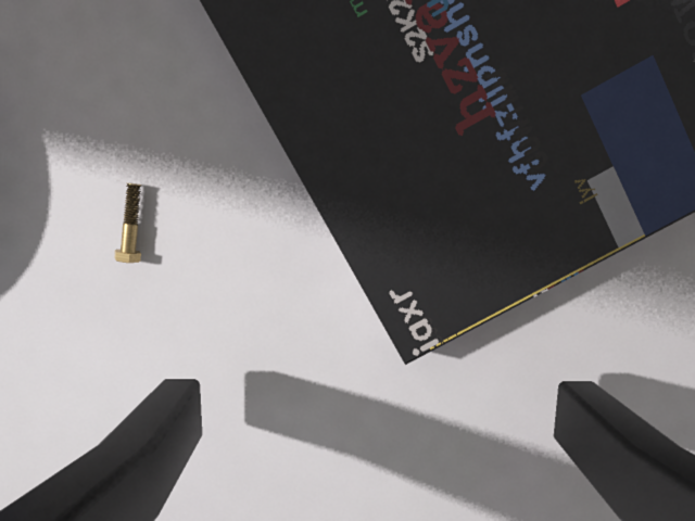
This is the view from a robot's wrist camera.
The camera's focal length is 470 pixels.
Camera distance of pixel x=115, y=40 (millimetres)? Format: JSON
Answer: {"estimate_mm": 125}
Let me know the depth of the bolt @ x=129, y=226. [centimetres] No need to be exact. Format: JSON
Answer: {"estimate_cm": 13}
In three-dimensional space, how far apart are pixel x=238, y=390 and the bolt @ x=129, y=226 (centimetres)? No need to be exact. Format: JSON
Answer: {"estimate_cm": 6}
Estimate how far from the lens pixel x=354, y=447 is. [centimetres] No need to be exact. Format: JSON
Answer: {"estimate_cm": 14}
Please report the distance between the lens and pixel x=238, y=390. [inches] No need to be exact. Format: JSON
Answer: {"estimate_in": 6}
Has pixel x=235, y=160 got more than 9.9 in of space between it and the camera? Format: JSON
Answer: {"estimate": false}
